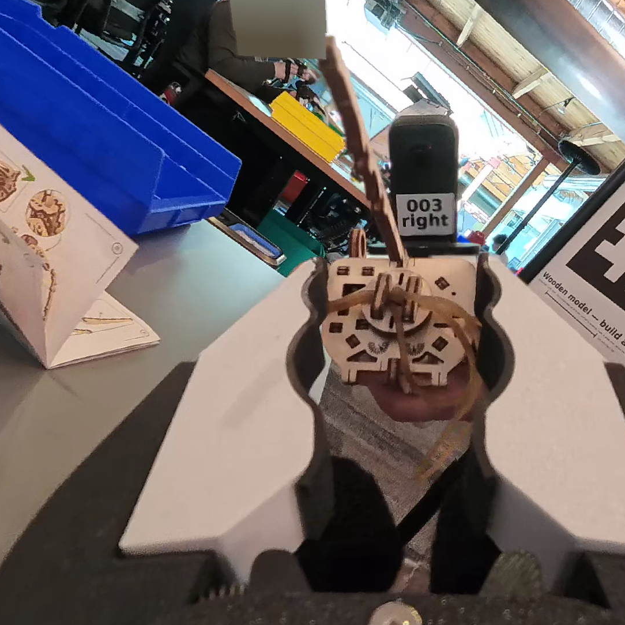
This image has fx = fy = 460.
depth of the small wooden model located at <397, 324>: 134 mm.
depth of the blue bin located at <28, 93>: 428 mm.
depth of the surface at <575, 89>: 3637 mm.
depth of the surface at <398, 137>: 288 mm.
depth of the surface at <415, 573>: 392 mm.
